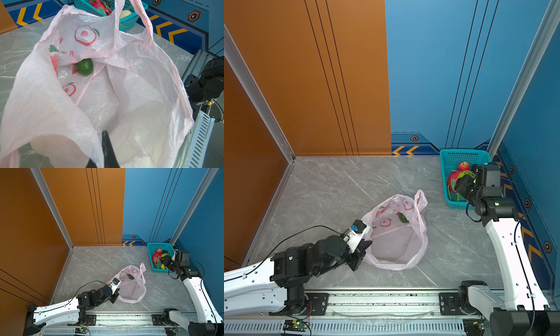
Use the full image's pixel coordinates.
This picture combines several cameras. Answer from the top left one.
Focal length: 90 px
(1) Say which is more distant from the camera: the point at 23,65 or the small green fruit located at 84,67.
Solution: My answer is the small green fruit located at 84,67.
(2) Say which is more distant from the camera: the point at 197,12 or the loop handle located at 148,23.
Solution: My answer is the point at 197,12.
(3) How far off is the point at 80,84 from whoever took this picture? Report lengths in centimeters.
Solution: The point at 80,84 sits about 32.4 cm away.
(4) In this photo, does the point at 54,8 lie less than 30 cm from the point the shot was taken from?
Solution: No
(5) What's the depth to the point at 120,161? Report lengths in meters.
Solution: That's 0.187 m.
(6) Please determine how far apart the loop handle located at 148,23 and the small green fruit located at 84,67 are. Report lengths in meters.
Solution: They're about 0.215 m apart.
